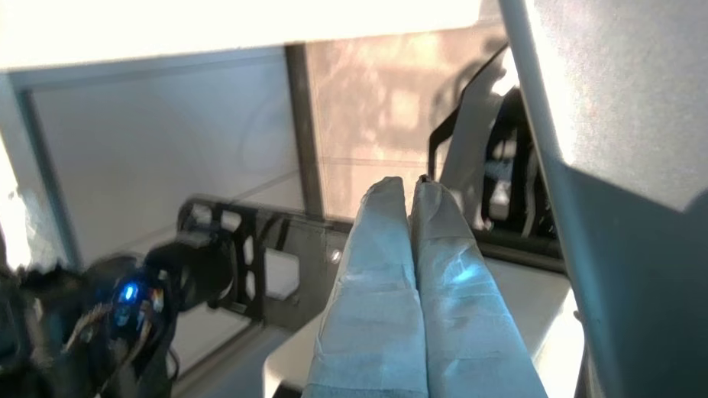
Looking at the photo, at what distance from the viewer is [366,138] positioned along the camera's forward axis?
1.246m

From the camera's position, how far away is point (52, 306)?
0.410 meters

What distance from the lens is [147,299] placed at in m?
0.481

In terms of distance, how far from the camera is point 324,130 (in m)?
1.295

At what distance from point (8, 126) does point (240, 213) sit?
41.6 cm

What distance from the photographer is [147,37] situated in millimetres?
495

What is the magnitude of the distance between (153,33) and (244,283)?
0.288 m

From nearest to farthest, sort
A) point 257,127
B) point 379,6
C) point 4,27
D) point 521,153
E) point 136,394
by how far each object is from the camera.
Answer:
point 379,6
point 136,394
point 4,27
point 521,153
point 257,127

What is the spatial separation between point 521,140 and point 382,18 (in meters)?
0.596

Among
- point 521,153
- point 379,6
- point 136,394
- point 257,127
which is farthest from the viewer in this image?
point 257,127

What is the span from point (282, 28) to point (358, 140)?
2.774 feet

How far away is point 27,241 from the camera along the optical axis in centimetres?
42.6

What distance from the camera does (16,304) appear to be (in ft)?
1.337

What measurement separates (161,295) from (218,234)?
10.1 cm

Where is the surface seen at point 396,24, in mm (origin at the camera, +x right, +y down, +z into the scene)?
(31, -128, 367)

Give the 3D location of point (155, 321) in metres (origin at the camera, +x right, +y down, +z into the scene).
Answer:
(-0.199, 0.123, 0.486)

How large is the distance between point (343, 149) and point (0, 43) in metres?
0.789

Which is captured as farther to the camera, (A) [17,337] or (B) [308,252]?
(B) [308,252]

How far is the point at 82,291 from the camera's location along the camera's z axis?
1.426 ft

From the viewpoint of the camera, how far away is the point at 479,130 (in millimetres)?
922

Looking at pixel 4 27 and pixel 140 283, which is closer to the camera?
pixel 140 283

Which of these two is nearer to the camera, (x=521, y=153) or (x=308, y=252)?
(x=308, y=252)

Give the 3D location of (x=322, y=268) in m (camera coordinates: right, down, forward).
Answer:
(-0.034, 0.075, 0.523)
